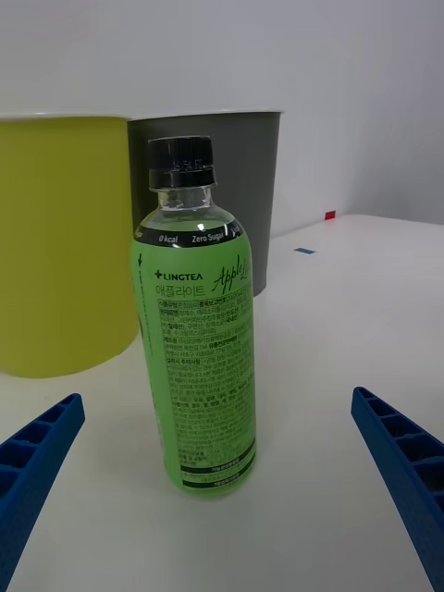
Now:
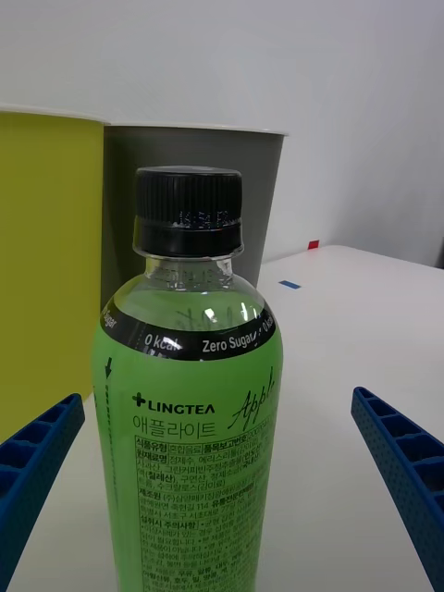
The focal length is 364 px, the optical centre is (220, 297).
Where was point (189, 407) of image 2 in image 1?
[187, 275]
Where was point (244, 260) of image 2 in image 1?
[253, 224]
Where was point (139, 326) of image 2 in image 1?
[155, 232]
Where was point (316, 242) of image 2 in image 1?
[333, 213]
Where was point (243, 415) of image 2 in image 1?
[221, 283]
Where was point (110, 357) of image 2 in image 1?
[140, 253]
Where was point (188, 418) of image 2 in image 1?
[187, 283]
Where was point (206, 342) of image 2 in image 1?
[194, 237]
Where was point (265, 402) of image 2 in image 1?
[236, 278]
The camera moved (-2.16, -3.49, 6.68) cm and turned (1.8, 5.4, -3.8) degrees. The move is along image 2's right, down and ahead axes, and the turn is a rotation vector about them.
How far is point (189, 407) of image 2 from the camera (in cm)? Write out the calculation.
In image 1: (187, 275)
Lens distortion: small
Without the rotation = (187, 275) rotated by (-1.8, -5.4, 3.8) degrees = (153, 283)
Disparity in y = 283 − 407 = -124 px
Pixels from centre = 283 − 297 = -14 px
Depth = (focal length × move down − pixels from centre × move ahead) / disparity = (364 × (-3.49) − (-14) × 6.68) / (-124) = (-1270.36 − (-93.52)) / (-124) = -1176.84 / (-124) = 9.5 cm
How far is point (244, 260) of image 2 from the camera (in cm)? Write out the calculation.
In image 1: (253, 224)
Lens distortion: small
Without the rotation = (253, 224) rotated by (-1.8, -5.4, 3.8) degrees = (223, 237)
Disparity in y = 237 − 260 = -23 px
Pixels from centre = 237 − 297 = -60 px
Depth = (focal length × move down − pixels from centre × move ahead) / disparity = (364 × (-3.49) − (-60) × 6.68) / (-23) = (-1270.36 − (-400.8)) / (-23) = -869.56 / (-23) = 37.8 cm
